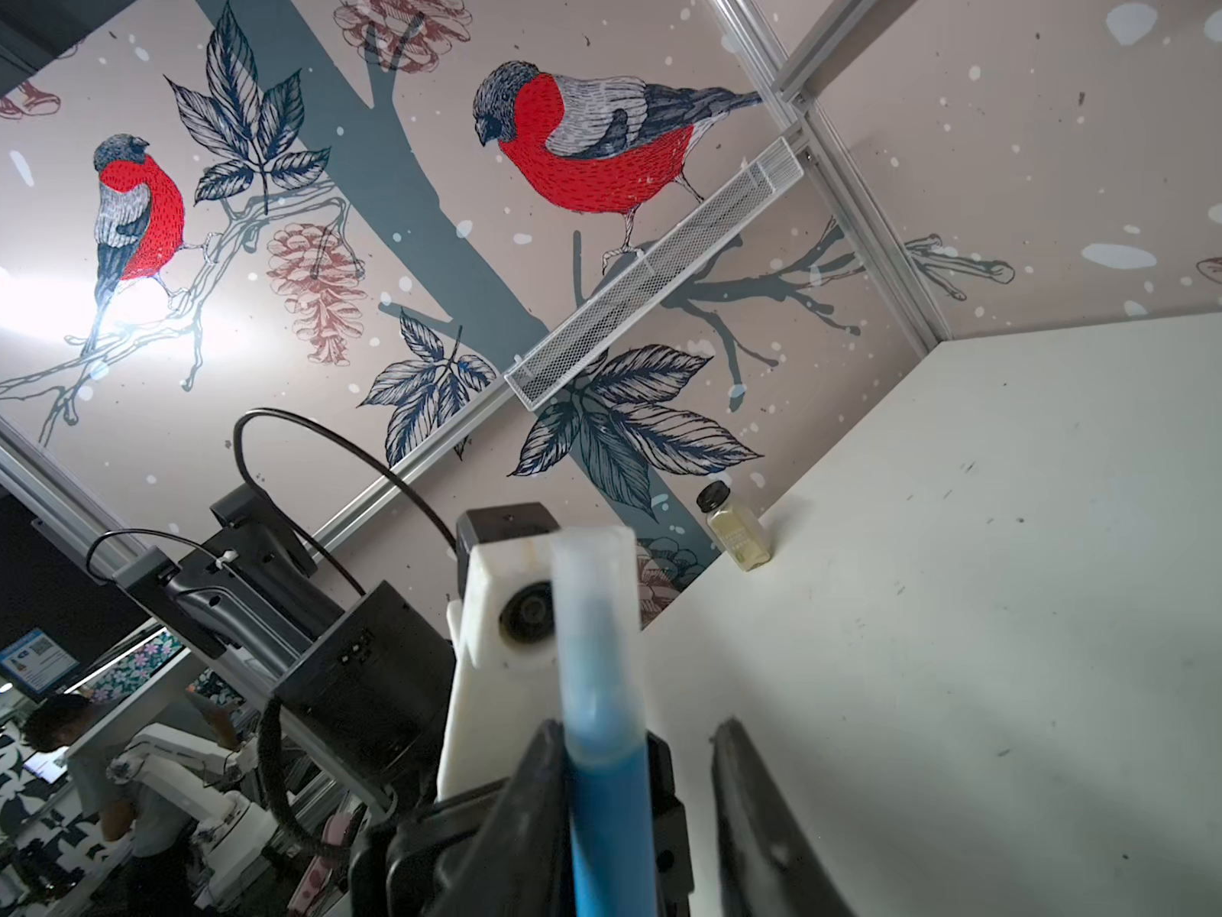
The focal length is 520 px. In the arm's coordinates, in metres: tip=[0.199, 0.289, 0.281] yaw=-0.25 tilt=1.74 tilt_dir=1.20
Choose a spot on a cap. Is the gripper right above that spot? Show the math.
Cap: at (591, 620)
Spot straight below the gripper: (635, 744)
Gap right in the picture ≈ 0.007 m (as if seen from straight overhead; perspective puts the point's pixel left of the landing spot)
Gap up in the picture ≈ 0.002 m
Picture right, in the arm's axes = (cos(yaw), sin(yaw)) = (cos(-0.25), sin(-0.25)) = (0.969, -0.247)
Picture up, in the arm's axes = (-sin(yaw), cos(yaw)) = (0.247, 0.969)
Move = gap right × picture right + gap up × picture up = 0.007 × (0.969, -0.247) + 0.002 × (0.247, 0.969) = (0.007, 0.000) m
Goal = tip + move = (0.199, 0.289) + (0.007, 0.000) = (0.206, 0.289) m
Distance to move = √(0.007² + 0.000²) = 0.007 m
Lined up (within 0.02 m)? 0.007 < 0.02, so yes
